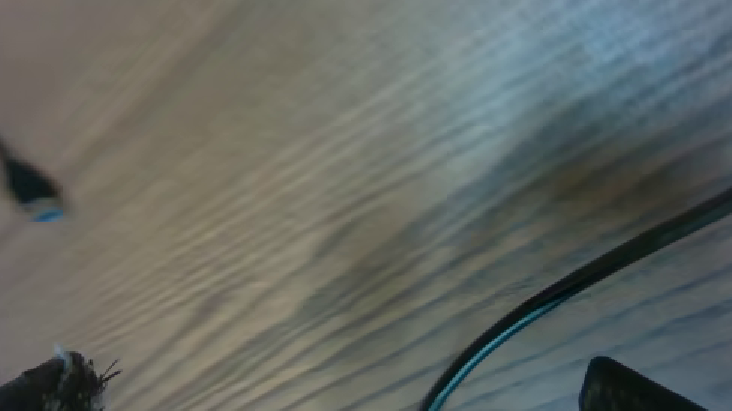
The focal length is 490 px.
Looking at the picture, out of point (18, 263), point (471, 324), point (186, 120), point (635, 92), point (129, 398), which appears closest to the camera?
point (635, 92)

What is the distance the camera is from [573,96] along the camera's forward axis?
145 mm

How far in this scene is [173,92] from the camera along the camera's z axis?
0.676 feet

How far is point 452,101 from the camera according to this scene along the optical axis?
0.522ft

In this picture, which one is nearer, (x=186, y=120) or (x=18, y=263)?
(x=186, y=120)

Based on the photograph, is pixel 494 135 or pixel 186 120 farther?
pixel 186 120

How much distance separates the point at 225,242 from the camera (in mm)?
204

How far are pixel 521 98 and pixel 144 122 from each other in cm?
16.1

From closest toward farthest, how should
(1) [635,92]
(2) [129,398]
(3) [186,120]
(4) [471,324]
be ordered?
(1) [635,92] → (4) [471,324] → (3) [186,120] → (2) [129,398]

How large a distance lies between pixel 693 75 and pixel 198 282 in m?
0.194

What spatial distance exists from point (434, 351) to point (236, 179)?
0.103 meters

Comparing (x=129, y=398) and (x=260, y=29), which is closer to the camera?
(x=260, y=29)

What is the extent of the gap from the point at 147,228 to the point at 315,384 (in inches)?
4.16

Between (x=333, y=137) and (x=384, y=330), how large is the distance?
7.3 cm

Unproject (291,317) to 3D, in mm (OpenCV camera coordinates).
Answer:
(-30, 45, 195)

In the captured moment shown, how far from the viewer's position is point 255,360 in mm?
206

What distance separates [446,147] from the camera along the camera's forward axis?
0.530 feet

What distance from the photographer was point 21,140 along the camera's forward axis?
0.254 metres

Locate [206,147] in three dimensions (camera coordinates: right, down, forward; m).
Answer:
(-0.068, -0.024, 0.203)

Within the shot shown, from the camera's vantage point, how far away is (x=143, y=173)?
0.220 meters

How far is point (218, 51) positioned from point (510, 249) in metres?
0.136

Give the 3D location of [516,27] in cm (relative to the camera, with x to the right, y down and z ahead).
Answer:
(4.5, -5.4, 14.8)

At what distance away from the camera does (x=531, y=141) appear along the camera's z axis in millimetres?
151
